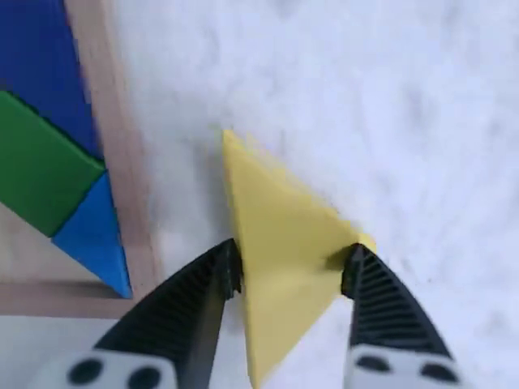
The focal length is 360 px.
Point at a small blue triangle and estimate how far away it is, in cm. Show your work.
Position in the image: (87, 237)
Edges: (59, 247), (119, 235)
Apparent size = sqrt((119 - 59)^2 + (247 - 235)^2) = 61 px
Real size ≈ 2.2 cm
Distance = focal length * real size / apparent size = 360 * 2.2 / 61 = 13.0 cm
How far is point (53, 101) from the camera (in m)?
0.106
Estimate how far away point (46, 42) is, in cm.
9.9
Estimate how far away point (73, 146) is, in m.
0.111
